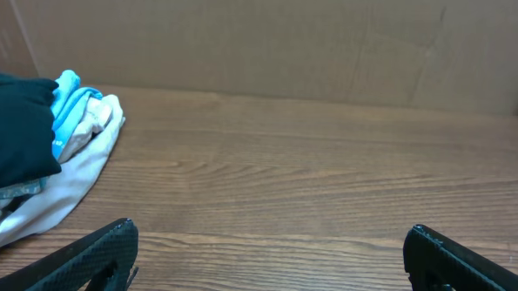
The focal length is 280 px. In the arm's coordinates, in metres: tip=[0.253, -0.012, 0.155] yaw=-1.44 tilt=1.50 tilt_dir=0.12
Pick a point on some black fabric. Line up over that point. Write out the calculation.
Black fabric: at (25, 163)
Going straight down, the gripper lands: below the image
Gap right in the image: about -0.193 m
Gap up in the image: about 0.120 m
Image right, in the arm's axes = (cos(yaw), sin(yaw)) = (cos(-1.44), sin(-1.44)) = (0.130, -0.991)
Image up, in the arm's axes = (-sin(yaw), cos(yaw)) = (0.991, 0.130)
Move = gap right * image right + gap up * image up = -0.193 * (0.130, -0.991) + 0.120 * (0.991, 0.130) = (0.094, 0.207) m
Goal = tip + move = (0.253, -0.012) + (0.094, 0.207) = (0.347, 0.195) m
Length of the move = sqrt(0.094^2 + 0.207^2) = 0.227 m
Lined up already (within 0.02 m)? 0.227 >= 0.02, so no
